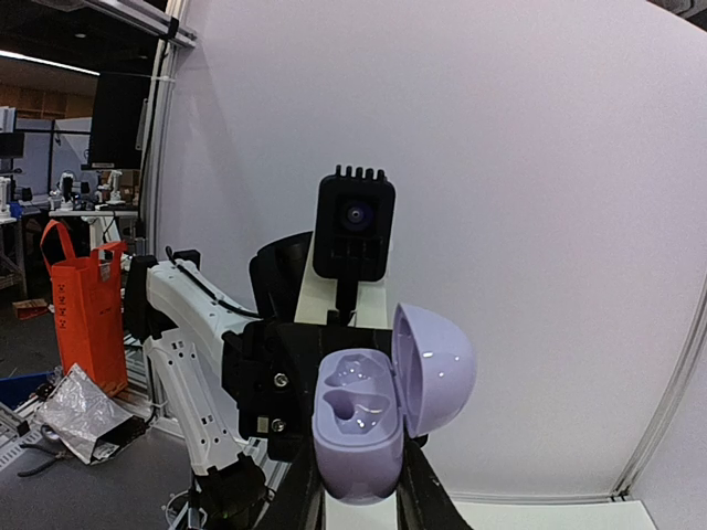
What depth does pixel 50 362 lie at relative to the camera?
181.7 cm

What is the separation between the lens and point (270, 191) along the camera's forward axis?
56.4 cm

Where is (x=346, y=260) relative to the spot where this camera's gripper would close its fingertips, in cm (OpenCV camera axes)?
(-0.5, -5.4, 8.1)

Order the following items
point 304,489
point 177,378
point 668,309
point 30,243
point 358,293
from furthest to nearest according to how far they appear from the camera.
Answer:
point 30,243 → point 668,309 → point 177,378 → point 358,293 → point 304,489

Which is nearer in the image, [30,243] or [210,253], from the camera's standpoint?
[210,253]

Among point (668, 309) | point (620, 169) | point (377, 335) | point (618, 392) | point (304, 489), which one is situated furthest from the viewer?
point (618, 392)

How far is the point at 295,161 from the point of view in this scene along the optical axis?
548mm

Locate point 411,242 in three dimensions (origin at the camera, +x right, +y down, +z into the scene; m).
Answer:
(0.083, -0.031, 0.550)

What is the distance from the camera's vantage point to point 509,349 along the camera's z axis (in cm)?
56.5

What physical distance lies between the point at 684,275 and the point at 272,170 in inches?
28.70

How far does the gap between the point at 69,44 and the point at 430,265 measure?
5.28m

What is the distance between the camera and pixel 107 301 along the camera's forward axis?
0.66 meters

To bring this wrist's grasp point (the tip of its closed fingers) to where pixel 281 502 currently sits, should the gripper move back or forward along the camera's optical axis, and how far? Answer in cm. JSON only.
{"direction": "back", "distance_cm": 2.9}

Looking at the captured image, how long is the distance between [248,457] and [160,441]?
293 mm

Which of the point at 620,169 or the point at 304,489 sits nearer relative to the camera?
the point at 304,489

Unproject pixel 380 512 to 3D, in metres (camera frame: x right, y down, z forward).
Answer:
(0.043, 0.419, 0.538)

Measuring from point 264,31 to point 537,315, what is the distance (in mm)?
624

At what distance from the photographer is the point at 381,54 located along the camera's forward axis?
0.49m

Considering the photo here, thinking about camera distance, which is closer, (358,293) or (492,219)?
(358,293)

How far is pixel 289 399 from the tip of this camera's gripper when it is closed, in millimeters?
64

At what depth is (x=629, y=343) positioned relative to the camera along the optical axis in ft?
1.74

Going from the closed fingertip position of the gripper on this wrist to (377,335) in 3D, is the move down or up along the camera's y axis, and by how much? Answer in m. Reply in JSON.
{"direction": "up", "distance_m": 0.021}

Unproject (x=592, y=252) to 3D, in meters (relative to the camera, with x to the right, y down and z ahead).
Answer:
(0.371, -0.018, 0.510)

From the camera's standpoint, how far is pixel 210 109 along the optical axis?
1.798 ft

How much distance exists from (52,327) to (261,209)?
282.4cm

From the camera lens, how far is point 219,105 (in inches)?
21.44

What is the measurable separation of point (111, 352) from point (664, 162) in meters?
1.10
